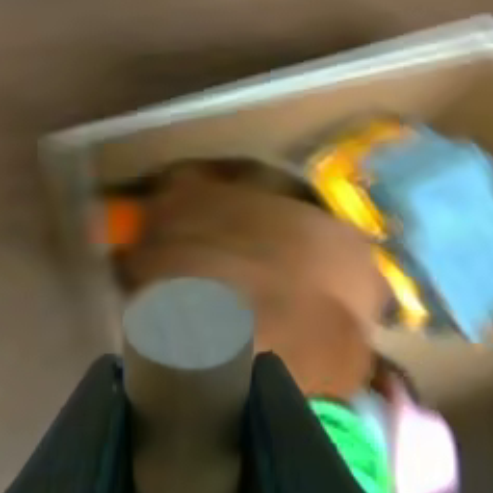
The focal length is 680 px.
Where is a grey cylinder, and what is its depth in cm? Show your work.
Position in the image: (186, 344)
Edges: (130, 402), (244, 402)
Size in pixels = 244 - 130 = 114 px
Real size ≈ 1.3 cm
Distance from the camera = focal length × real size / size in pixels = 680 × 1.3 / 114 = 7.8 cm
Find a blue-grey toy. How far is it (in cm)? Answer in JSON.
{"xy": [458, 227], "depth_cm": 26.9}
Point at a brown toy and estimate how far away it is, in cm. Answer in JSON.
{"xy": [261, 254], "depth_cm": 24.3}
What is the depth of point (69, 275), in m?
0.32
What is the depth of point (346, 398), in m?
0.26
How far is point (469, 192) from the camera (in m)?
0.27
